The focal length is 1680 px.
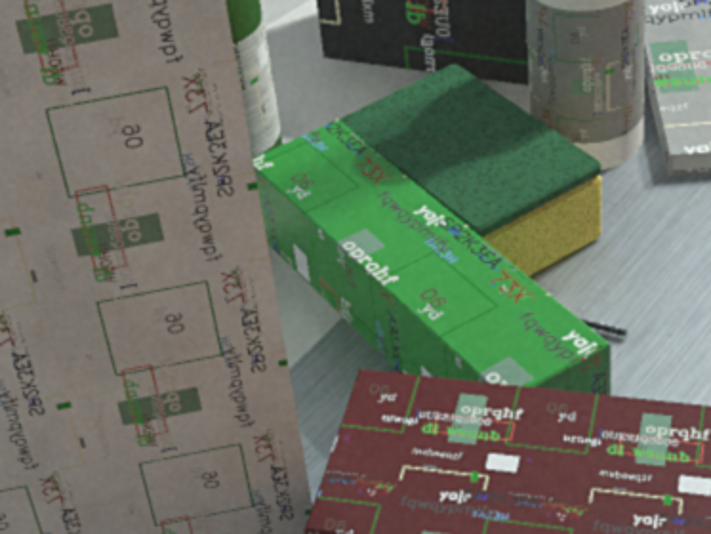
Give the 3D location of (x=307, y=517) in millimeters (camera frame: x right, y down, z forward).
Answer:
(-15, 78, 520)

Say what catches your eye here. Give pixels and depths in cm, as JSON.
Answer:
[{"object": "bottle", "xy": [588, 4], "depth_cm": 67.3}, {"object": "sponge", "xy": [488, 164], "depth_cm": 67.4}]

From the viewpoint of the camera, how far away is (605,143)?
719 mm

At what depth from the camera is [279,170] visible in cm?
68.1

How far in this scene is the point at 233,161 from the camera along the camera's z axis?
43.0 cm

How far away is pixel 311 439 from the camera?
62.2 centimetres

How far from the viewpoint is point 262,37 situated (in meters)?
0.712

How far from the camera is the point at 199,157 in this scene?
427mm

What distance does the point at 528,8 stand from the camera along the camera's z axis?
69.6 centimetres

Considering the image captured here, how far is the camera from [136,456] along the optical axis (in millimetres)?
491

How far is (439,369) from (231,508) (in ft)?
0.407

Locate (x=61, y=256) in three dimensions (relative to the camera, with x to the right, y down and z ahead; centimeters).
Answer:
(-7.7, -0.3, 43.9)
